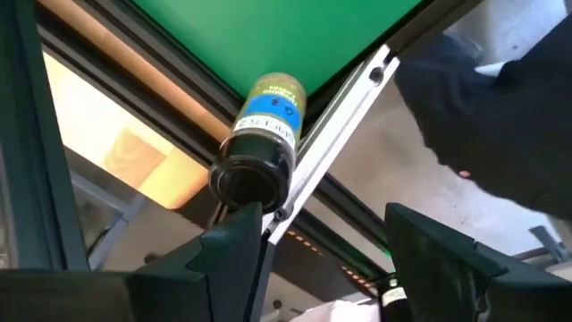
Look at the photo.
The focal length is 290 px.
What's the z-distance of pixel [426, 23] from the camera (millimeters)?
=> 187 millimeters
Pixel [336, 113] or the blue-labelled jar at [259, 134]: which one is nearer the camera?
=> the blue-labelled jar at [259, 134]
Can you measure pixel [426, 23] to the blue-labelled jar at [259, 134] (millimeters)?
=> 133 millimeters
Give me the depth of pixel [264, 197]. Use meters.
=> 0.161 meters
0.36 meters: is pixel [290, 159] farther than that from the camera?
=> no
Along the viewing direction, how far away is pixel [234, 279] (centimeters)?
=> 7.7 centimeters
